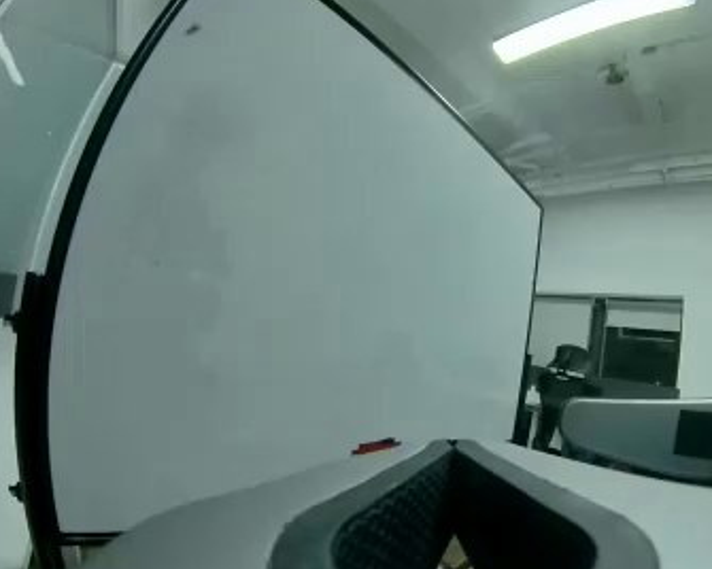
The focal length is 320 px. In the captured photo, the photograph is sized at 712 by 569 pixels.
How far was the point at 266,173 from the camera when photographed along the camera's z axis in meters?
0.439

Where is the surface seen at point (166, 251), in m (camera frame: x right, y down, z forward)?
(-0.221, -0.037, 0.372)

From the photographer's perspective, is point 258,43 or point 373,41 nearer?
point 258,43

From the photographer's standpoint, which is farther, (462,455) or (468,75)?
(468,75)

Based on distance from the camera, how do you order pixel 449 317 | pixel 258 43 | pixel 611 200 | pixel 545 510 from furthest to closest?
pixel 611 200 > pixel 449 317 > pixel 258 43 > pixel 545 510

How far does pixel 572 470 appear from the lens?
66 millimetres

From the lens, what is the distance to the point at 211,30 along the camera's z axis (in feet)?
1.228

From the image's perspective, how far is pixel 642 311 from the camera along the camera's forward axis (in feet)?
6.131

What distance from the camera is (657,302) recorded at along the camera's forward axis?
1770 mm

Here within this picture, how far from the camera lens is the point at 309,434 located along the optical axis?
1.571 ft

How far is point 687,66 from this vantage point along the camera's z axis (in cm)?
101.7

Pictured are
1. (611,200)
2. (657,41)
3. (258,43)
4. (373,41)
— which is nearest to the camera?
(258,43)

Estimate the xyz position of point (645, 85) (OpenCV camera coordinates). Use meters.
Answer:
(1.782, -1.370, 1.329)

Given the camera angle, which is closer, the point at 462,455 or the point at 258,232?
the point at 462,455

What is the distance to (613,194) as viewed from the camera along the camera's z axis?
7.242 ft

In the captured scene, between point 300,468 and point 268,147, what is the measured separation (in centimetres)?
46.4

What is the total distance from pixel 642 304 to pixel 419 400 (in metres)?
2.476

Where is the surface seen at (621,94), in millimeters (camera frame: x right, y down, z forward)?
(1719, -1367, 1499)

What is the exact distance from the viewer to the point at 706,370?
131.9cm

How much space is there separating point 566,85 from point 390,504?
102.90 inches

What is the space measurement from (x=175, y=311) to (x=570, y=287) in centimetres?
288.8

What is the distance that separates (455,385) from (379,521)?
678 mm

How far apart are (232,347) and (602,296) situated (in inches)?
108.92
